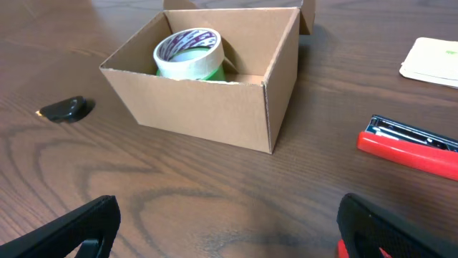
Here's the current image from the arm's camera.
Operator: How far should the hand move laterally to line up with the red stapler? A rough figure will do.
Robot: 7 inches to the right
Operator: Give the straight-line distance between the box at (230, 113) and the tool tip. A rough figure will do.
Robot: 5 inches
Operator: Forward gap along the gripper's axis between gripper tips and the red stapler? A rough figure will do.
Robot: 4 inches
